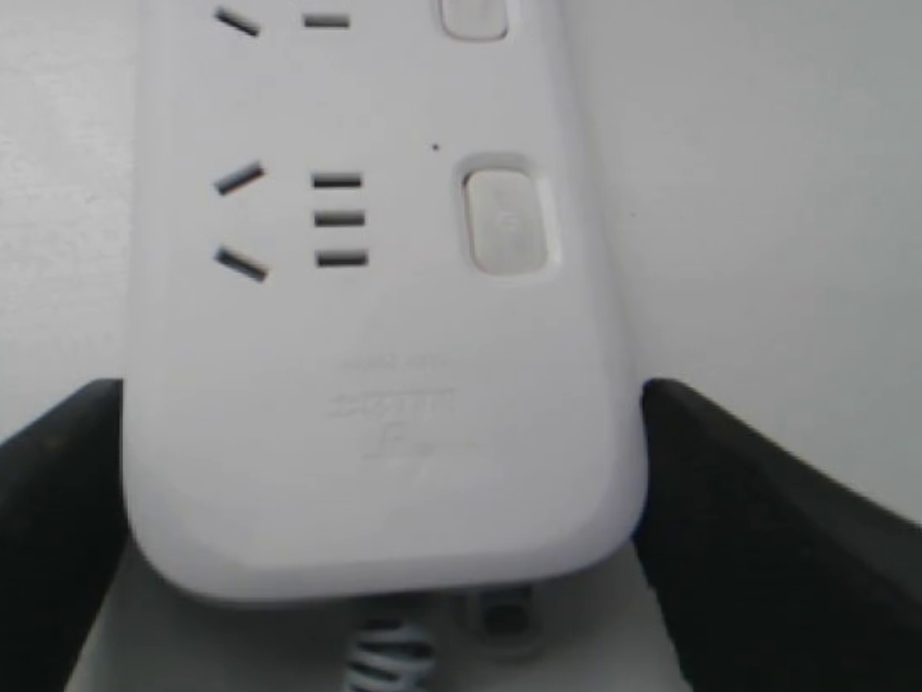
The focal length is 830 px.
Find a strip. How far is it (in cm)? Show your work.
Pixel: (369, 307)
Edges: (137, 244), (603, 244)
Span in pixels = 603 − 137 = 466 px
Physical span ≈ 7.1 cm
Depth = focal length × physical span ÷ span in pixels = 830 × 7.1 ÷ 466 = 12.6 cm
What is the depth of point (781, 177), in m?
0.169
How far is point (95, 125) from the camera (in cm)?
15.3
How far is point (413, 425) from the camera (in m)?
0.113
